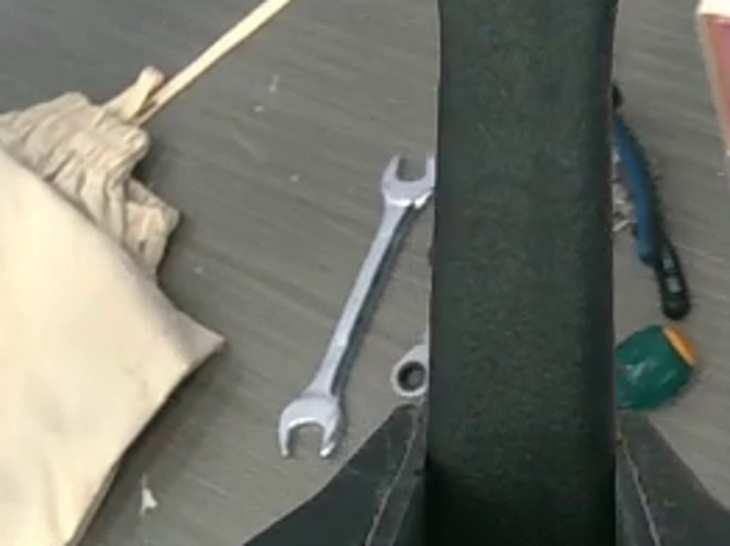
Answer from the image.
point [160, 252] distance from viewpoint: 62.6 centimeters
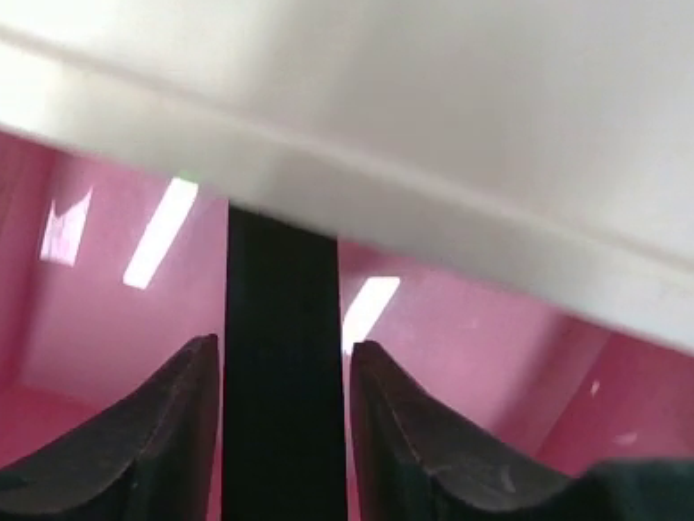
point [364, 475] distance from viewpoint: 10.5 centimeters
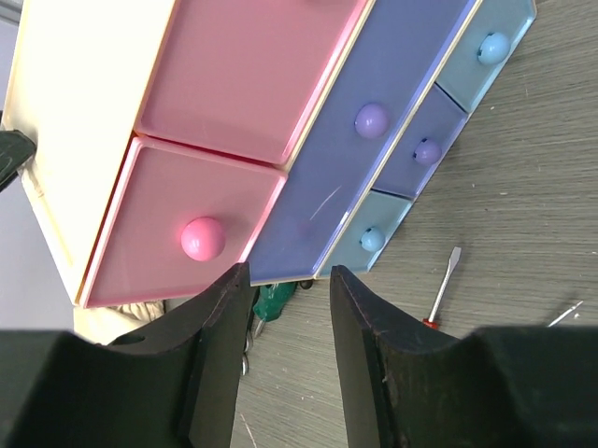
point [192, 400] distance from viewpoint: 6.8 centimeters
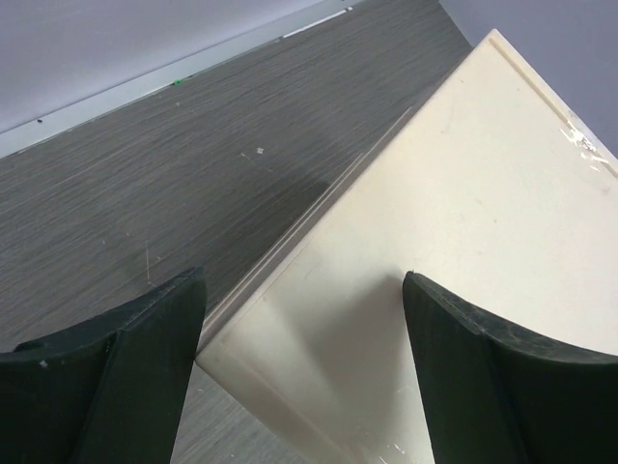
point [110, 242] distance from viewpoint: 33.6 centimeters
